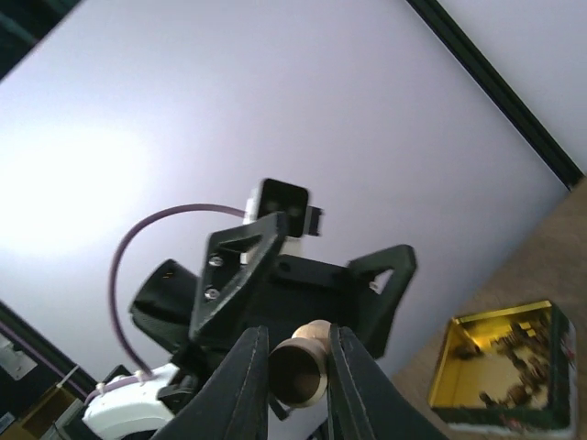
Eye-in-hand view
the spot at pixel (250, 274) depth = 7.2 inches
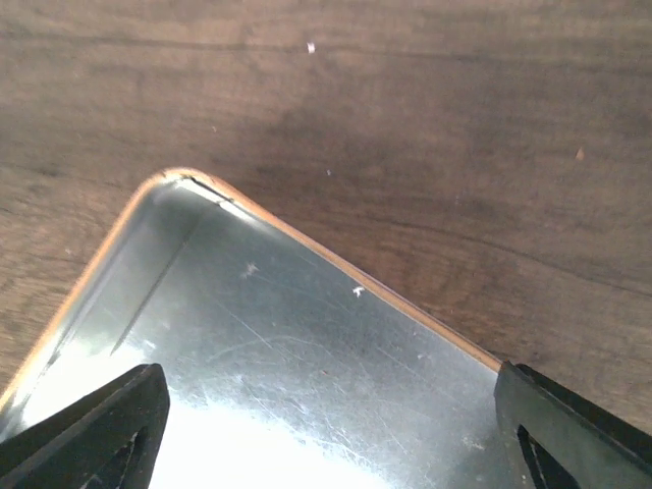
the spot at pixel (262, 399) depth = 7.1 inches
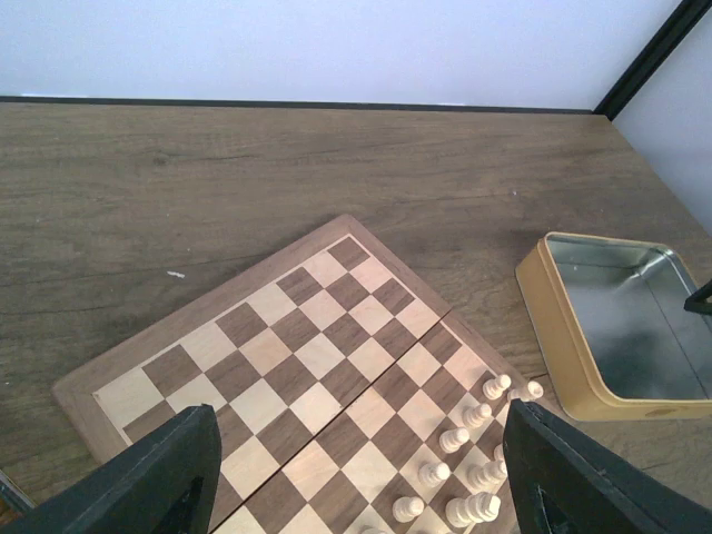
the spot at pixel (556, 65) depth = 27.3 inches
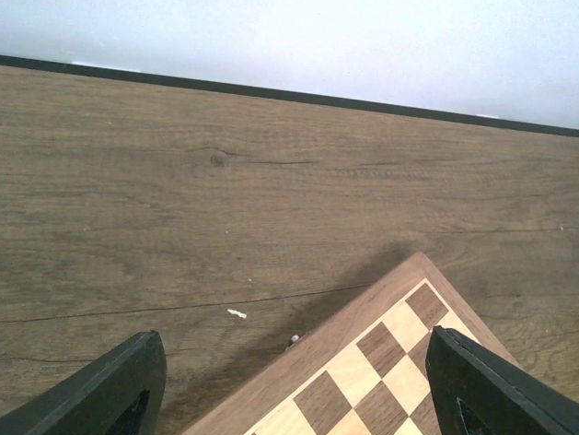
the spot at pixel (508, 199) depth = 17.5 inches
